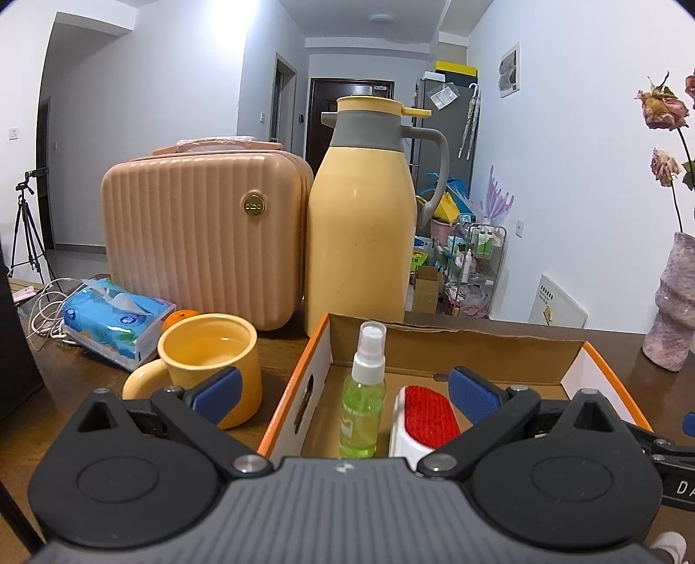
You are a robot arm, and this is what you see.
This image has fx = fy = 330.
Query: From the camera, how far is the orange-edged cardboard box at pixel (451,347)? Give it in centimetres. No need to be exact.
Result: Close to 35 centimeters.
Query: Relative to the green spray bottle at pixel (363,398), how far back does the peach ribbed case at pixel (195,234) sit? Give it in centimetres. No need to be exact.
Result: It's 14 centimeters farther away.
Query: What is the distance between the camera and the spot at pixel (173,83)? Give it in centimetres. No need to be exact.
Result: 211 centimeters, roughly.
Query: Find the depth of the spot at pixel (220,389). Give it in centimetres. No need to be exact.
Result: I'd say 11 centimeters.
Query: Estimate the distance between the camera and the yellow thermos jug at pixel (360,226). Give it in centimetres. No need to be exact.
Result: It's about 36 centimeters away.
